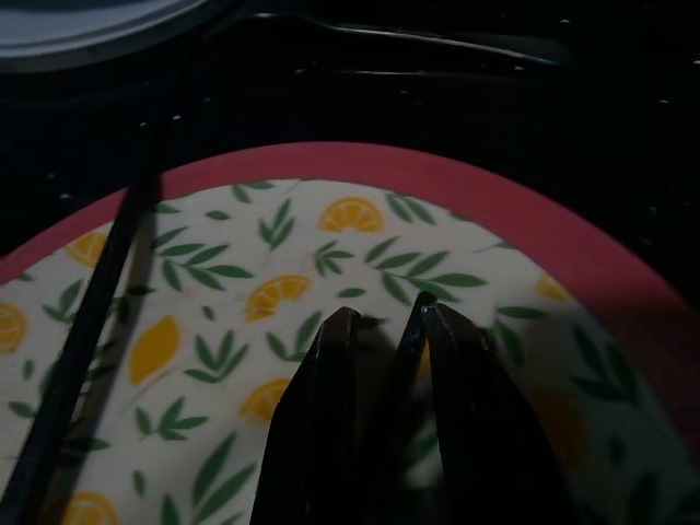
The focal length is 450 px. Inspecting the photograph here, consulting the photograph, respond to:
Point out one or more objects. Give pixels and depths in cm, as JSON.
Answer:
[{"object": "pink-rimmed plate", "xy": [327, 240], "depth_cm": 13.5}, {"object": "lemon plate", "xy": [220, 318], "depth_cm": 12.7}]

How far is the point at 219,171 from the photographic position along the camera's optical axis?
153mm

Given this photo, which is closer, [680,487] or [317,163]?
[680,487]

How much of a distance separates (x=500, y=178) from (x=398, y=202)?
0.031 meters

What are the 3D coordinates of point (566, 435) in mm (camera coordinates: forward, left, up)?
(89, -44, -37)

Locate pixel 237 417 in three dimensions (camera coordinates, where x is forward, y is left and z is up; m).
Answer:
(0.112, 0.029, -0.041)

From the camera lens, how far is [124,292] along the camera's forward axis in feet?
0.428

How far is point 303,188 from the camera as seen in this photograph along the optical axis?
0.474 feet

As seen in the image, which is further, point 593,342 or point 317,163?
point 317,163

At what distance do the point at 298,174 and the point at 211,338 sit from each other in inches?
2.35

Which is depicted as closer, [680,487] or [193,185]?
[680,487]

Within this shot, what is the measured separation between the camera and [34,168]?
0.194 metres

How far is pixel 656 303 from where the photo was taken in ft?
0.323

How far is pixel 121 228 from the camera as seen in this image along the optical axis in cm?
13.9

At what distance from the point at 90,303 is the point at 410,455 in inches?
3.56

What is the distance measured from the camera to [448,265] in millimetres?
123

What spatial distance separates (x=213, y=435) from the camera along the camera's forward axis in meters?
0.103

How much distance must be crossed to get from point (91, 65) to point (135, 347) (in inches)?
8.00
